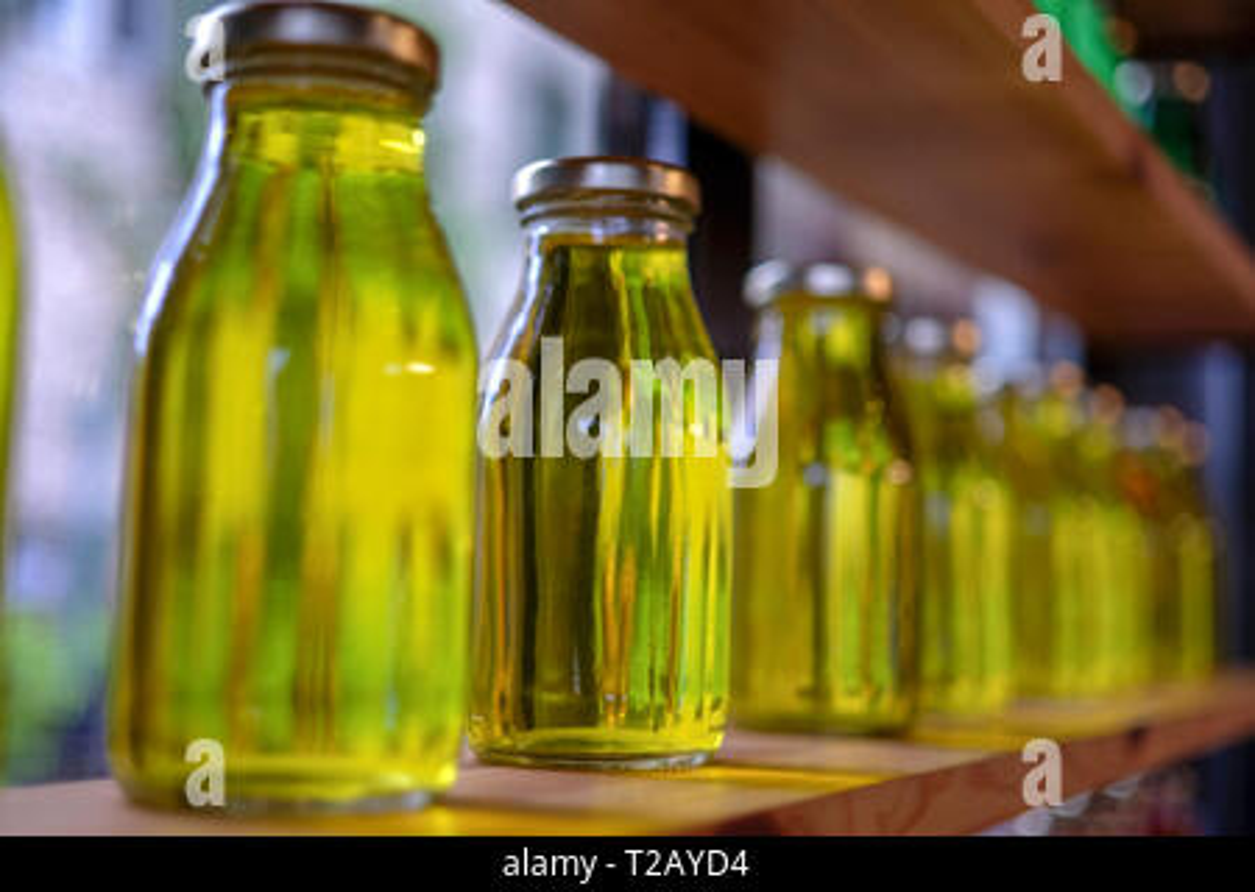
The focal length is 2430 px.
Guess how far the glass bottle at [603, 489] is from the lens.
0.524 meters.
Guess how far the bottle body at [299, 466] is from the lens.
0.439 meters.
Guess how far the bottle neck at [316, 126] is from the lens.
0.460 meters.
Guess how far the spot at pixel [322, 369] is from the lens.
0.441 meters.
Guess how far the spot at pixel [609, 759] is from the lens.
0.521 meters.
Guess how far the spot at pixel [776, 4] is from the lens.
0.632 meters.
